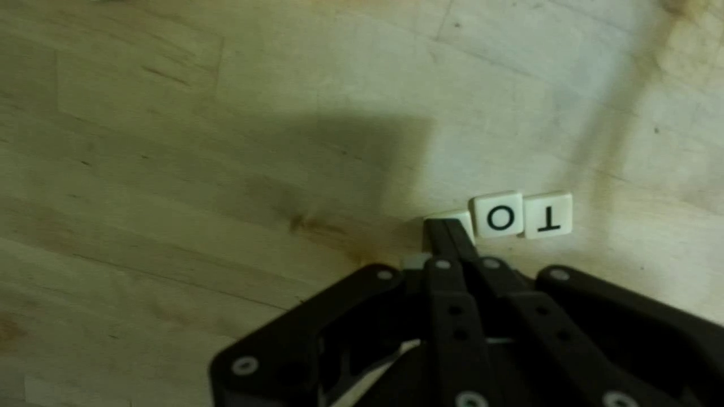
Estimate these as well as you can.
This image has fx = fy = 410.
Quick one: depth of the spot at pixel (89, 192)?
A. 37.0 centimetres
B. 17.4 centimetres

B. 17.4 centimetres

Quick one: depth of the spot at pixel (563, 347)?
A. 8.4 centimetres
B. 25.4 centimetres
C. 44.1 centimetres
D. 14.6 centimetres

A. 8.4 centimetres

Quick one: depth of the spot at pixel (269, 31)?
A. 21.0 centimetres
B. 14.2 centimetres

B. 14.2 centimetres

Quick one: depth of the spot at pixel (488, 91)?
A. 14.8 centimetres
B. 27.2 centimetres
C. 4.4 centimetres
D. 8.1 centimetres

A. 14.8 centimetres

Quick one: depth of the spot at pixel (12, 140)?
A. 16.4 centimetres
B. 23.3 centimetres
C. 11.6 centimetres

A. 16.4 centimetres

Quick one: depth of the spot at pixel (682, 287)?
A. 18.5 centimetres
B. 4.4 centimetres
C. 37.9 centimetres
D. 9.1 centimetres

A. 18.5 centimetres

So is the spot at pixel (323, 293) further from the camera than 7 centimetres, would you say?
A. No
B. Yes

B. Yes

